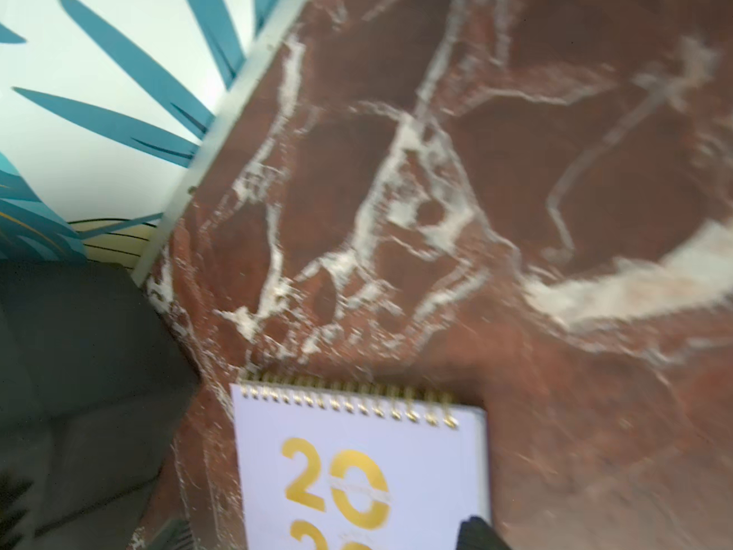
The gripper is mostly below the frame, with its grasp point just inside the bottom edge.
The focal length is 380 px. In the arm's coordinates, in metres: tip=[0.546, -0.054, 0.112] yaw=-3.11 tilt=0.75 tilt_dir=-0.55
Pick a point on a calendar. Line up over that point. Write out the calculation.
Calendar: pixel (363, 472)
Spot straight below the gripper: (443, 438)
Gap right in the picture: about -0.040 m
Gap up in the picture: about -0.026 m
Picture right, in the arm's axes = (cos(yaw), sin(yaw)) = (cos(-3.11), sin(-3.11)) = (-1.000, -0.032)
Picture up, in the arm's axes = (-sin(yaw), cos(yaw)) = (0.032, -1.000)
Move = gap right * picture right + gap up * picture up = -0.040 * (-1.000, -0.032) + (-0.026) * (0.032, -1.000) = (0.039, 0.027) m
Target = tip + move = (0.546, -0.054) + (0.039, 0.027) = (0.585, -0.027) m
Length of the move = sqrt(0.039^2 + 0.027^2) = 0.047 m
Lined up before moving (within 0.02 m)? 0.047 >= 0.02, so no
